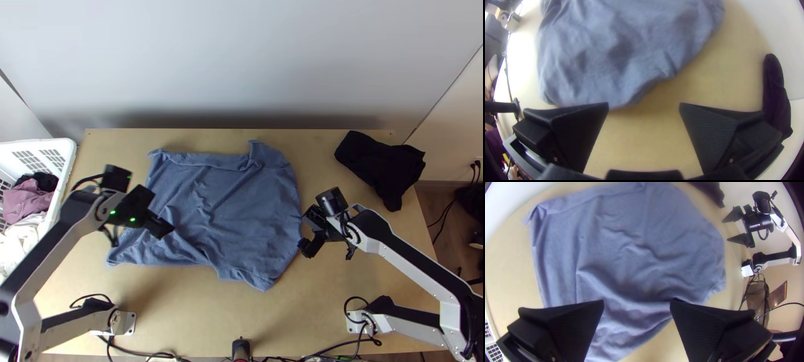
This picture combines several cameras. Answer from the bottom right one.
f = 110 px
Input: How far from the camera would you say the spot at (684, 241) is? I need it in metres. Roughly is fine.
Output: The spot at (684, 241) has a depth from the camera of 0.29 m.
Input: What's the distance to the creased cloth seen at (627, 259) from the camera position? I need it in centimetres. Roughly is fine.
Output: The creased cloth seen at (627, 259) sits 23 cm from the camera.
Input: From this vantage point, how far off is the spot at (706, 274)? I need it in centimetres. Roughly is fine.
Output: The range from the camera to the spot at (706, 274) is 29 cm.
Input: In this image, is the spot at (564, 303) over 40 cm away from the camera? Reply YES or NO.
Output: NO
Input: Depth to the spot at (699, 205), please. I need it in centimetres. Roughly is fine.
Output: Relative to the camera, the spot at (699, 205) sits at a depth of 37 cm.
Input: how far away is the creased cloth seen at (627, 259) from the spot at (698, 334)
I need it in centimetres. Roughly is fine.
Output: Measured in 3D, the distance from the spot at (698, 334) to the creased cloth seen at (627, 259) is 19 cm.
